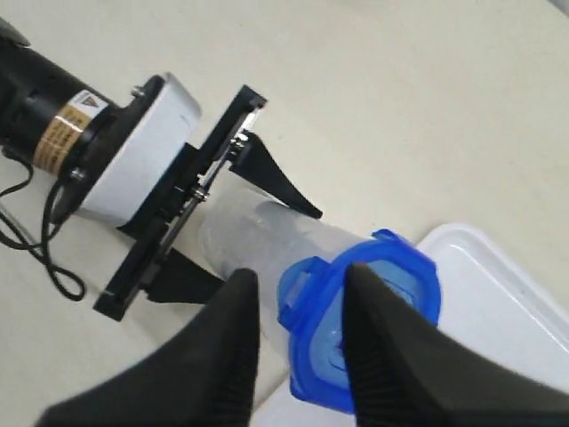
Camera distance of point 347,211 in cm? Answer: 38.1 cm.
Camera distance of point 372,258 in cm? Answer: 20.1 cm.
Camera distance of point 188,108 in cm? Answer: 20.3 cm.
